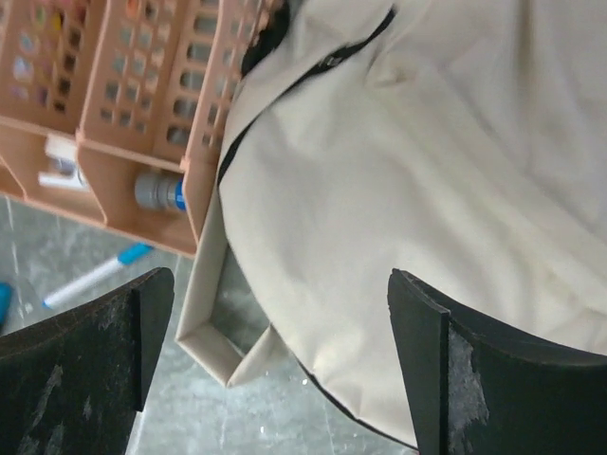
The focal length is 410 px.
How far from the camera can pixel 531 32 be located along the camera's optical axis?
0.28m

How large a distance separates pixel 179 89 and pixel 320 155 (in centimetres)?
14.5

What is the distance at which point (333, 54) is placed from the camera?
29.0 centimetres

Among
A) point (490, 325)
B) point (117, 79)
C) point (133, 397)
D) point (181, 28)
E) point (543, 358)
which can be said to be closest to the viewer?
point (543, 358)

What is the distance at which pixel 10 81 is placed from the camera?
29.6 centimetres

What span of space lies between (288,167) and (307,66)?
0.07 meters

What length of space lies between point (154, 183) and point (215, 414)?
0.659ft

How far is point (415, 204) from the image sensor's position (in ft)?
0.94

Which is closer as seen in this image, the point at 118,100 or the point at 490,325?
the point at 490,325

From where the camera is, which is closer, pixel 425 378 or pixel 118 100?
pixel 425 378

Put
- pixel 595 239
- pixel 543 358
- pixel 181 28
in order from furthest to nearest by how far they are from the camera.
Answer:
1. pixel 181 28
2. pixel 595 239
3. pixel 543 358

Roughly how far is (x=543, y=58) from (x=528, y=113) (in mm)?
40

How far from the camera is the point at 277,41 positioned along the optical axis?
0.31 m

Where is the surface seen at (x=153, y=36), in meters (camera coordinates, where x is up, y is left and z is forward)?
(0.148, 0.117, 0.314)

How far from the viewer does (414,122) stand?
0.28 meters

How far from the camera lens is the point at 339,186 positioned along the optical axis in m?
0.29

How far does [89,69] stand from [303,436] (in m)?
0.36

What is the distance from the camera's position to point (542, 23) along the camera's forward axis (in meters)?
0.28

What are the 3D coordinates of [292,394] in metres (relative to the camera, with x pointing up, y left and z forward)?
(-0.136, 0.009, 0.335)

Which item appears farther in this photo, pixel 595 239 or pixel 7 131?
pixel 7 131

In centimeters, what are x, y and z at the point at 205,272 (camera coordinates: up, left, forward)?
(-3.4, 7.6, 31.5)

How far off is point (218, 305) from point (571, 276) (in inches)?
10.23

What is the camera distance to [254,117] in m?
0.27
